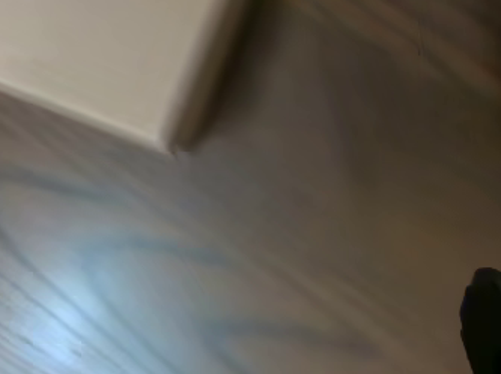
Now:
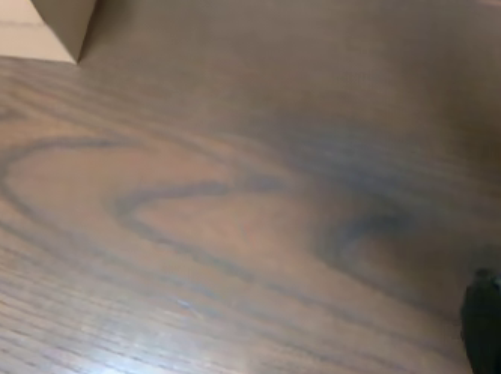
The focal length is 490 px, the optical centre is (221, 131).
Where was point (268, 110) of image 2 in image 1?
[385, 264]
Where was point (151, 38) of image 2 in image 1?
[273, 141]
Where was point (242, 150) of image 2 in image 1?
[348, 303]
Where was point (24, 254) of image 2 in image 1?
[108, 357]
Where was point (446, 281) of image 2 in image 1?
out of view
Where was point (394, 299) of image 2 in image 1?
out of view
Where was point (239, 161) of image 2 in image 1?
[342, 314]
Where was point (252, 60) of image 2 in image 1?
[380, 199]
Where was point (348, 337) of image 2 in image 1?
out of view
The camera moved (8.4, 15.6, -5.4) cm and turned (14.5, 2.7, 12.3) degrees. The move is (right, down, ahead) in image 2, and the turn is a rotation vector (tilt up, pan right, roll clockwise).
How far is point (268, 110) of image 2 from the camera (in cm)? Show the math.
Match in image 1: (385, 264)
Lens distortion: small
With the camera's turn undone = (385, 264) rotated by (-14.5, -2.7, -12.3) degrees = (415, 365)
Disparity in y = 365 - 110 = 255 px
Pixels from centre = 365 - 131 = 234 px
Depth = (focal length × move down - pixels from centre × move ahead) / disparity = (490 × 15.6 - 234 × (-5.4)) / 255 = (7644 - (-1263.6)) / 255 = 8907.6 / 255 = 34.9 cm
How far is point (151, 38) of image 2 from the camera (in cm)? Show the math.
Match in image 1: (273, 141)
Lens distortion: small
With the camera's turn undone = (273, 141) rotated by (-14.5, -2.7, -12.3) degrees = (266, 258)
Disparity in y = 258 - 38 = 220 px
Pixels from centre = 258 - 131 = 127 px
Depth = (focal length × move down - pixels from centre × move ahead) / disparity = (490 × 15.6 - 127 × (-5.4)) / 220 = (7644 - (-685.8)) / 220 = 8329.8 / 220 = 37.9 cm
